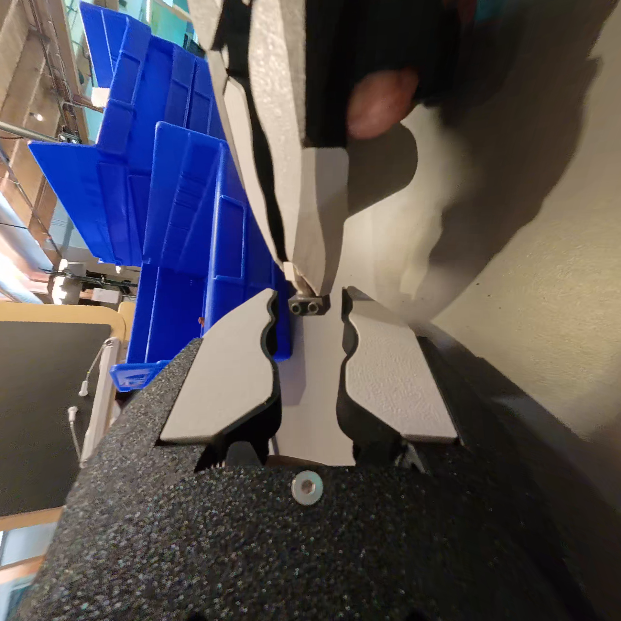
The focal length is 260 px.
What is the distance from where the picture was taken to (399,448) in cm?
6.3

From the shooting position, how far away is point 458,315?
116 mm

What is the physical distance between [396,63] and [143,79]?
1.246 ft

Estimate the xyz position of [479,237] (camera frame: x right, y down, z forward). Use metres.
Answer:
(0.073, -0.031, 0.112)

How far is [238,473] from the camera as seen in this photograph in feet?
0.170

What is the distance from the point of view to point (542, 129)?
3.89 inches

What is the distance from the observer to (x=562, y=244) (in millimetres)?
89

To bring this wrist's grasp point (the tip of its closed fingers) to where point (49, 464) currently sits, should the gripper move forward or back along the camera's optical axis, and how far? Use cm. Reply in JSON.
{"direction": "forward", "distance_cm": 25.5}

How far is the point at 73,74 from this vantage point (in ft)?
16.392

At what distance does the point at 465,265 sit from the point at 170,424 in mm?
125

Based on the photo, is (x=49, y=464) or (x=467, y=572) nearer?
(x=467, y=572)

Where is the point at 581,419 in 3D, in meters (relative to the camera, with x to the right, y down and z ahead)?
(0.083, 0.033, 0.080)

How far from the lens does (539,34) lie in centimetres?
10.3

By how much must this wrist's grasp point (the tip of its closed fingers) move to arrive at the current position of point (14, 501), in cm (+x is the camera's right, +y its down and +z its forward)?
(-42.6, 28.5, 23.1)

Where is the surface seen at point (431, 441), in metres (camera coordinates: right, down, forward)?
(0.029, 0.031, 0.062)

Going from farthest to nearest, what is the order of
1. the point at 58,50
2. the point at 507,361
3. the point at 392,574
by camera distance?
1. the point at 58,50
2. the point at 507,361
3. the point at 392,574

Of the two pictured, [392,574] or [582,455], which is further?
[582,455]

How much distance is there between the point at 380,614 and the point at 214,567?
0.082ft

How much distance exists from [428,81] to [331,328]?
0.141 m

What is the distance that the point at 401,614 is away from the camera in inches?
1.44

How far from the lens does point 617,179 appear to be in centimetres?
8.0

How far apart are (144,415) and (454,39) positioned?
0.487 feet

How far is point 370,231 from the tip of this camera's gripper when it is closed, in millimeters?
64

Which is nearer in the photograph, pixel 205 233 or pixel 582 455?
pixel 582 455

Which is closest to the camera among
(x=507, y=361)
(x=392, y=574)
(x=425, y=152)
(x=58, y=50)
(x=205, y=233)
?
(x=392, y=574)

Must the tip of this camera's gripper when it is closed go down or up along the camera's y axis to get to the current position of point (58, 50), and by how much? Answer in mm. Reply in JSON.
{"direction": "up", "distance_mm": 4644}

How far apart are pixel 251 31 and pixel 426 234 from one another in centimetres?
10.5
